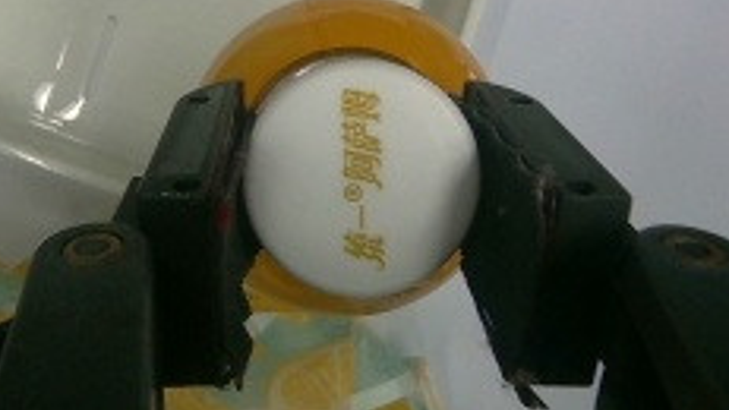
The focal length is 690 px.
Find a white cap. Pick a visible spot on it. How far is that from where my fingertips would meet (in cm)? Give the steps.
Where the fingertips would meet: at (348, 162), depth: about 11.4 cm
White cap: at (361, 171), depth: about 9.3 cm
Ahead = object depth - fingertip depth = 9.3 - 11.4 = -2.1 cm
Right of the fingertips: about 0.0 cm
Down from the fingertips: about 0.0 cm
Distance = sqrt(ahead^2 + right^2 + down^2) = sqrt((-2.1)^2 + 0.0^2 + 0.0^2) = 2.1 cm
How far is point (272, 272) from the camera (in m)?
0.102
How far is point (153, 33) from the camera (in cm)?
28.1
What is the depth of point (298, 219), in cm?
9.3
